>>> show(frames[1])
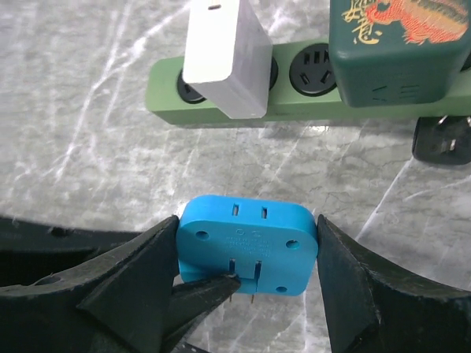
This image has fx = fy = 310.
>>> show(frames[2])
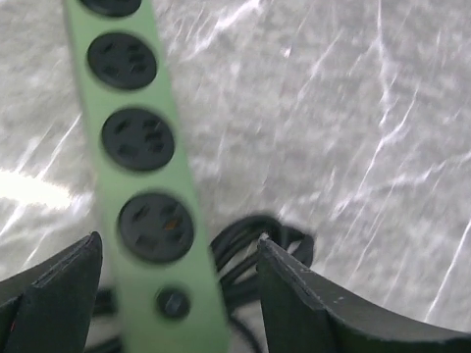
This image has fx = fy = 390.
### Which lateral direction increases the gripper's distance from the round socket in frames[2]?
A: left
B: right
B

